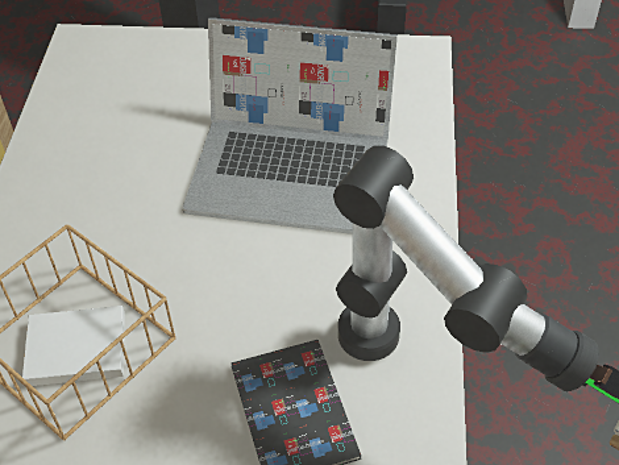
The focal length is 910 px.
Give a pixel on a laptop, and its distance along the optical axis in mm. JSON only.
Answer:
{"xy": [289, 120], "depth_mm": 1743}

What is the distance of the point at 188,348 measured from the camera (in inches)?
57.47

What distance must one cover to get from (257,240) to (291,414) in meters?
0.352

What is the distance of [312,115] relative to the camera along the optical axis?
1728mm

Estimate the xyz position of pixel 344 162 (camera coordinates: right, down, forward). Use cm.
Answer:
(6.5, -13.0, 169.7)

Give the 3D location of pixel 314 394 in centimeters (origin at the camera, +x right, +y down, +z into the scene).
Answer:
(0.7, 24.6, 139.0)

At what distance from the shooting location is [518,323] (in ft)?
3.687

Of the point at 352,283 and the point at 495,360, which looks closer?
the point at 352,283

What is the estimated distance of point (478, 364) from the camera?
2446 millimetres

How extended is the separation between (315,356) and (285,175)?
15.37 inches

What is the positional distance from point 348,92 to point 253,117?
194 mm

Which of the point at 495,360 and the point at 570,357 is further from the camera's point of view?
the point at 495,360

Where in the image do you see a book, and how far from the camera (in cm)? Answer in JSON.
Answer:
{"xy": [294, 410], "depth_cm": 137.3}

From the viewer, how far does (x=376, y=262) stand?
127.6 centimetres

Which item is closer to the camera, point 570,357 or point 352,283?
point 570,357

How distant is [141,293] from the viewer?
1531 mm

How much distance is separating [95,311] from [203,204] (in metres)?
0.285

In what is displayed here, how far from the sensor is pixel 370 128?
1723 mm

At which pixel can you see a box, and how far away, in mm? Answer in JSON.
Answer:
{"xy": [73, 345], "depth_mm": 1440}

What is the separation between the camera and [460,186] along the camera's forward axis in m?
2.856
